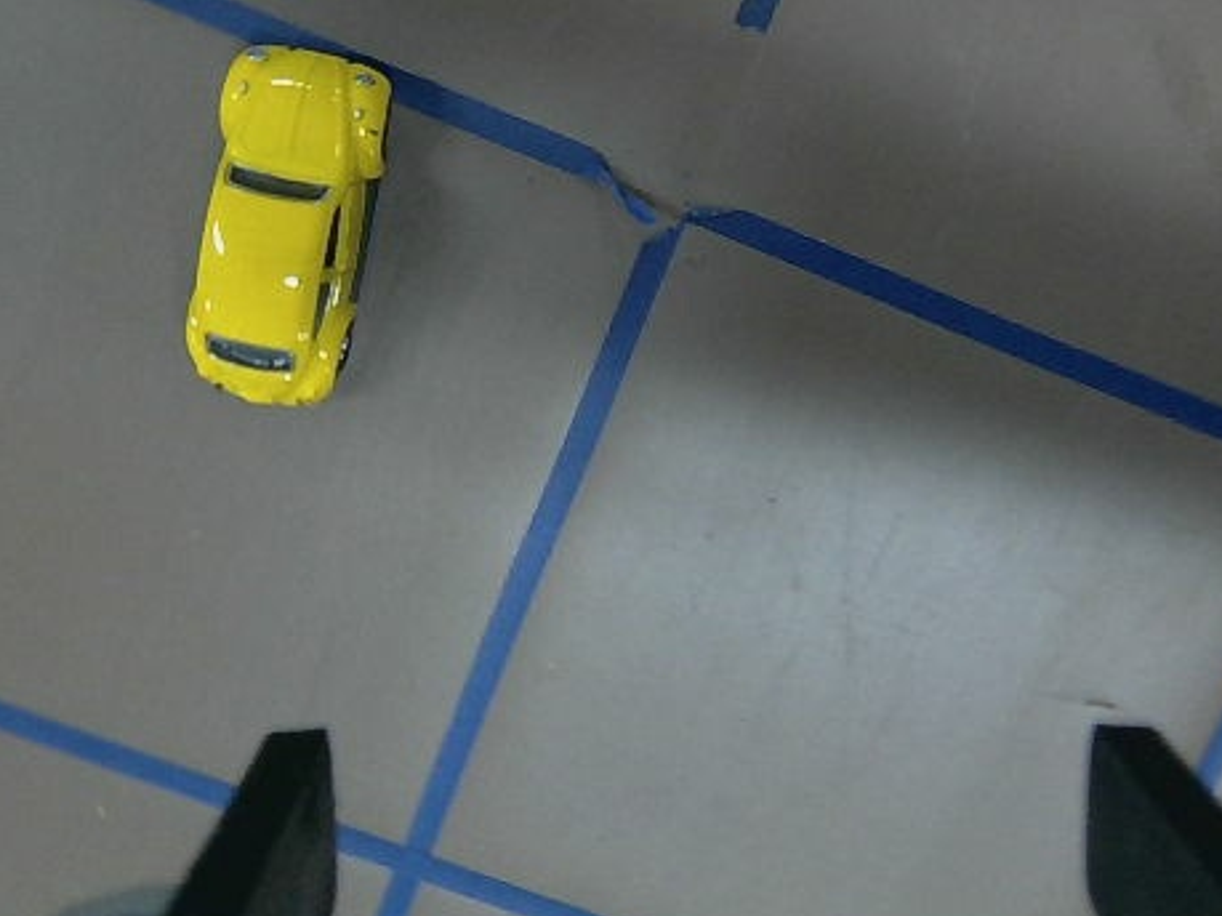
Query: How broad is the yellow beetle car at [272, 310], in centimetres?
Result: Close to 4.7 centimetres.
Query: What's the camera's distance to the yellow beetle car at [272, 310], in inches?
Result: The camera is 13.9 inches from the yellow beetle car at [272, 310].
